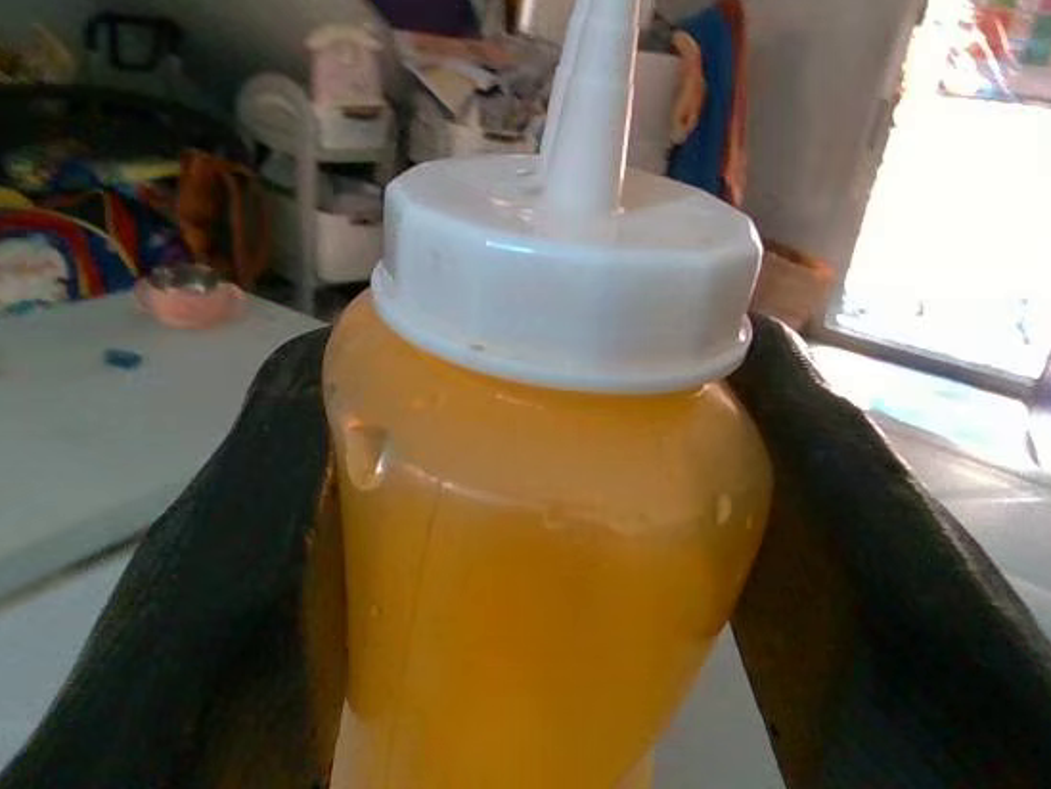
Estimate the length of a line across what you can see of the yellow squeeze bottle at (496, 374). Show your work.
Actual size ≈ 3.4 cm
Edge pixels: (325, 378), (729, 370)
Size in pixels = √((729 - 325)² + (378 - 370)²) = 404 px
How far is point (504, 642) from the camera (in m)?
0.07
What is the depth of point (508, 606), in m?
0.06
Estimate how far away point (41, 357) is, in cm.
100.5
